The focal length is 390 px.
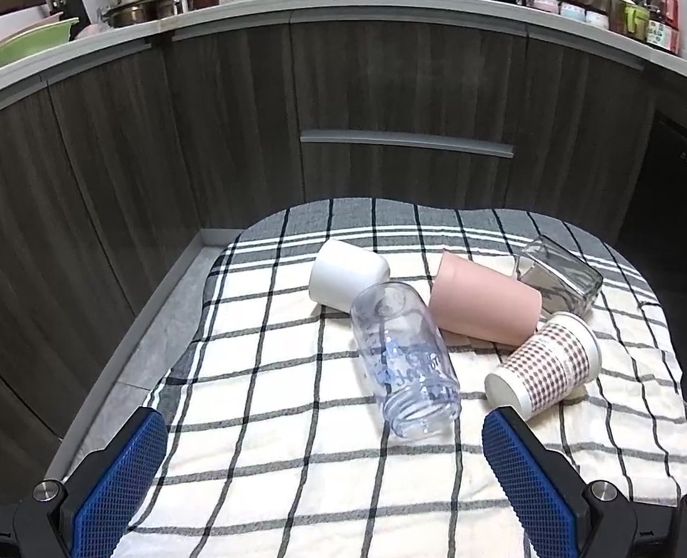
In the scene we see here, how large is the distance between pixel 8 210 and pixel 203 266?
765mm

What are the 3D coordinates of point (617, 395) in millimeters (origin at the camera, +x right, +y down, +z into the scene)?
(277, 111, 302)

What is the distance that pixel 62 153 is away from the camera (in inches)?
24.33

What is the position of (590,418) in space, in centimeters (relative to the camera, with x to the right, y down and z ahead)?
(23.2, 12.4, 28.7)

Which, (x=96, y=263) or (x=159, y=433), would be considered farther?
(x=96, y=263)

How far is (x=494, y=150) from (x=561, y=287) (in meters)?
0.699

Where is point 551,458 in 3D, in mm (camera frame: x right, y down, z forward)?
(52, 43, 77)

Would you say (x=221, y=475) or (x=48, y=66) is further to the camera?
(x=48, y=66)

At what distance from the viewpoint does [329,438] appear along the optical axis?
11.48 inches

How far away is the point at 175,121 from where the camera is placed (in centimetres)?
102.5

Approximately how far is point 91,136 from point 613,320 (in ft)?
3.335

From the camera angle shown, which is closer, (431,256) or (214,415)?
(214,415)

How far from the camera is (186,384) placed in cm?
33.2

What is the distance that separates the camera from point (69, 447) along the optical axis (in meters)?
0.663

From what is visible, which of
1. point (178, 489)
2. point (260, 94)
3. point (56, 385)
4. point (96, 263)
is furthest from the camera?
point (260, 94)

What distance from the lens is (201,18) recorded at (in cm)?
79.8

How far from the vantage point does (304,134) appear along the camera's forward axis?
1.024 metres

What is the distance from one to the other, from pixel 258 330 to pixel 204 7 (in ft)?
4.557

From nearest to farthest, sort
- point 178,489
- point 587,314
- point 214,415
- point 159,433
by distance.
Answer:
point 159,433 → point 178,489 → point 214,415 → point 587,314

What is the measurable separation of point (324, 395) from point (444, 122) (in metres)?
0.853

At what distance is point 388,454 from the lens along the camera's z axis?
0.279 meters

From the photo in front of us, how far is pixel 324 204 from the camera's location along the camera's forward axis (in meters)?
0.582

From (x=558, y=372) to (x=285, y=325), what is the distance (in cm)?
26.4
